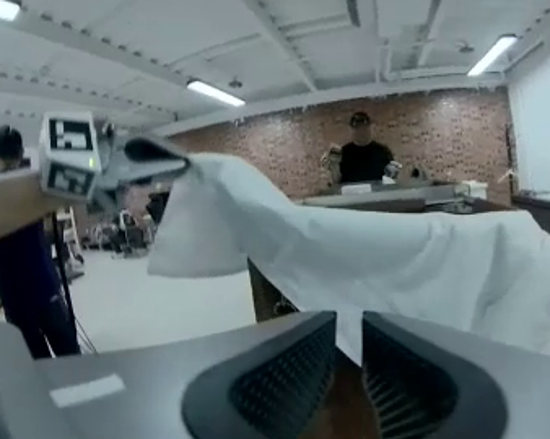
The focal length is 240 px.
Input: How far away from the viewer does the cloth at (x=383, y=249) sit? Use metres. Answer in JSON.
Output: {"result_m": 0.24}
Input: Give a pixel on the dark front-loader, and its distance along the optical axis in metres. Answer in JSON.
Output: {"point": null, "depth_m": null}
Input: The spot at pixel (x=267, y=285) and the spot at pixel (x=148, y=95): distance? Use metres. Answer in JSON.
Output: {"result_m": 4.63}
